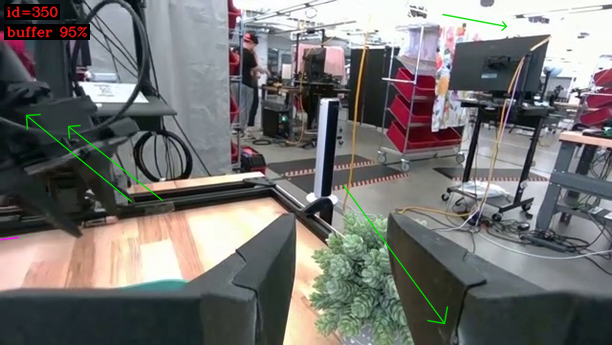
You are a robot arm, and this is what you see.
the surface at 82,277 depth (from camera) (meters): 0.40
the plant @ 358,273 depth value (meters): 0.27
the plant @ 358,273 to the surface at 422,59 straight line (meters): 3.85
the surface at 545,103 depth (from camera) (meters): 2.50
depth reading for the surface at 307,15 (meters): 5.09
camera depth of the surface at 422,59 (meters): 3.61
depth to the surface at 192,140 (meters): 2.19
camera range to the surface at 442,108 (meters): 3.73
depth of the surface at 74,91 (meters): 0.48
